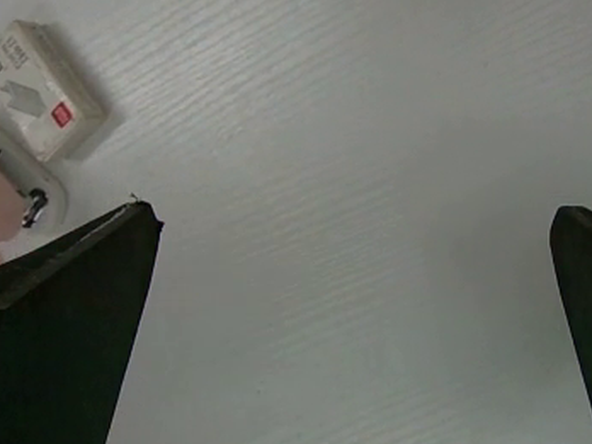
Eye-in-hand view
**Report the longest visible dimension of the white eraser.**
Approximately 5.5 cm

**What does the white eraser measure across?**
Approximately 3.2 cm

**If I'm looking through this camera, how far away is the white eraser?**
Approximately 27.5 cm

